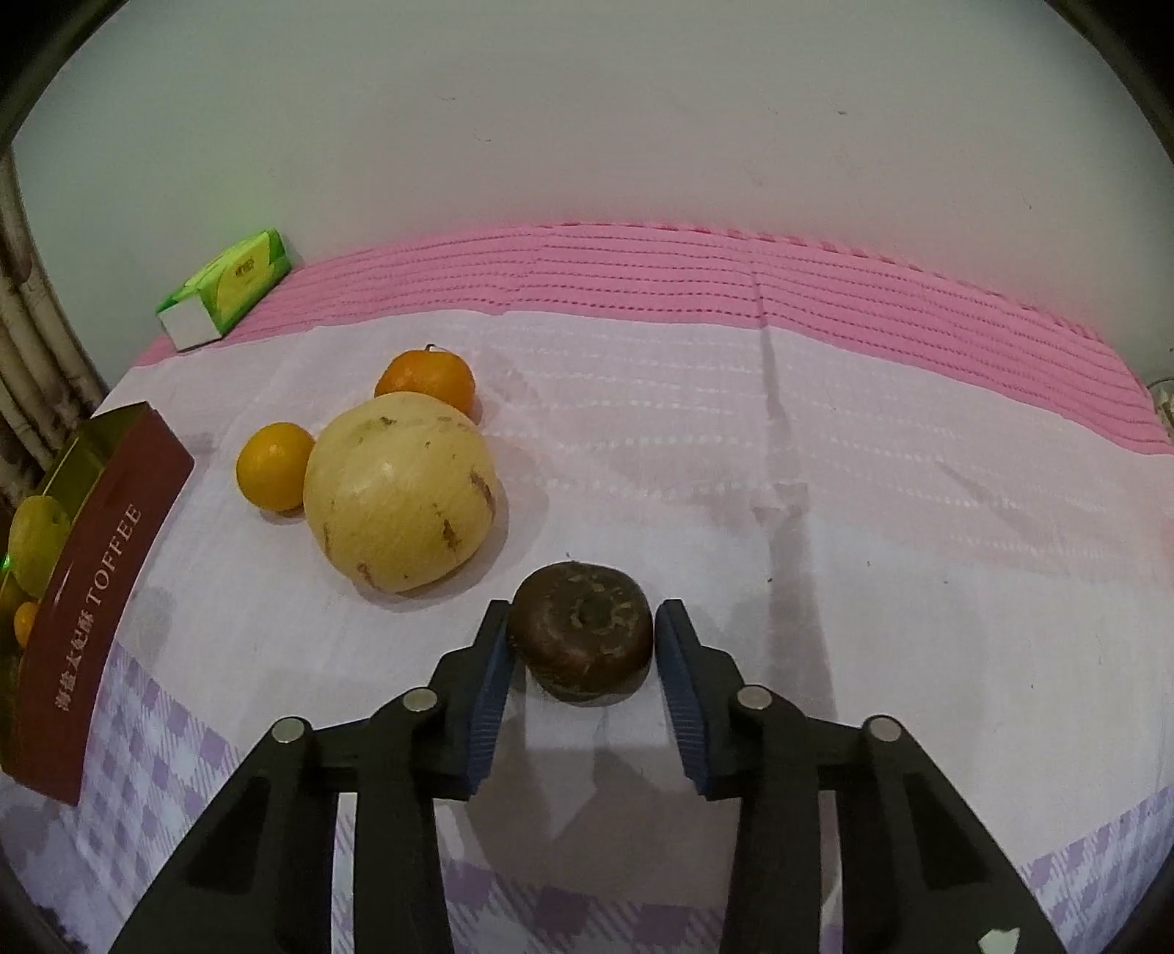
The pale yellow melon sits 11.1 centimetres from the camera.
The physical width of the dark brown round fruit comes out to 3.5 centimetres.
